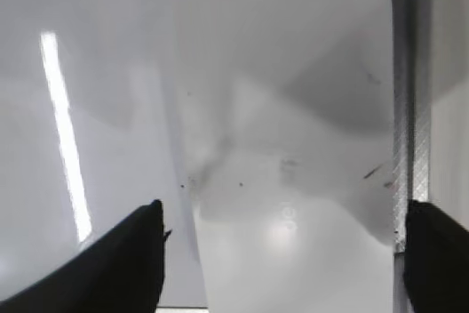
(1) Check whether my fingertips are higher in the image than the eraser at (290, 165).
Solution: no
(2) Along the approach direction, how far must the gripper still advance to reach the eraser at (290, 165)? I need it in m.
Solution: 0.022
